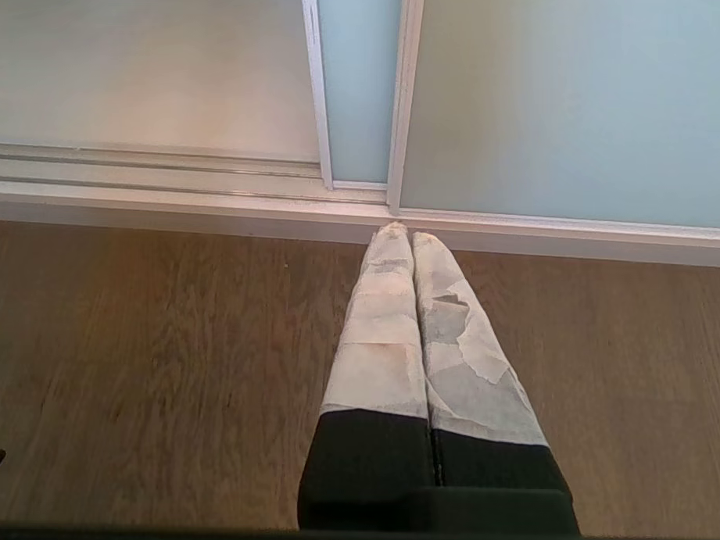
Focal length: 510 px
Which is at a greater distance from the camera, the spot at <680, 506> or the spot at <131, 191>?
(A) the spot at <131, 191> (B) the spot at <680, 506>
A
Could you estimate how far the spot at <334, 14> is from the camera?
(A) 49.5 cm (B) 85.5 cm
A
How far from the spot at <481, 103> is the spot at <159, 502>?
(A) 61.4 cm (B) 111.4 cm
A
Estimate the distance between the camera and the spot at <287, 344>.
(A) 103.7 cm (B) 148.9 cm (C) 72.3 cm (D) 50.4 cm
C
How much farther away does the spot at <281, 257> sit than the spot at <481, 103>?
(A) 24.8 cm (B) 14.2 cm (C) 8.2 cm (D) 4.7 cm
A
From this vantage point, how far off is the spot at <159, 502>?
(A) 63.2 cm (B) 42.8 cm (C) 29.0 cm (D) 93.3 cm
A
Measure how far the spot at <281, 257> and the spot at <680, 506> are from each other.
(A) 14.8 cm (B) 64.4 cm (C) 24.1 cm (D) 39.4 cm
B
